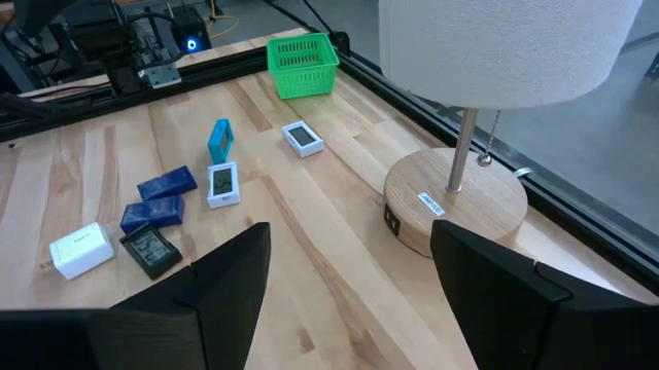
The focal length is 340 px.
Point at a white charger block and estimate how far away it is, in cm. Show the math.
Pixel: (80, 251)
Edges: (72, 232), (90, 268)
Span in the image = sqrt((90 - 72)^2 + (268 - 232)^2) = 40 px
Physical span: about 4.1 cm
Depth = focal length * physical span / span in the image = 340 * 4.1 / 40 = 34.8 cm
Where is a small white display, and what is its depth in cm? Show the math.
Pixel: (222, 173)
Edges: (209, 186), (237, 183)
Span in the image = sqrt((237 - 209)^2 + (186 - 183)^2) = 28 px
Physical span: about 3.5 cm
Depth = focal length * physical span / span in the image = 340 * 3.5 / 28 = 42.5 cm
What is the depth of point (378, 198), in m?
0.386
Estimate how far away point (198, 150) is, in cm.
47.8
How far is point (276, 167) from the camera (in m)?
0.440
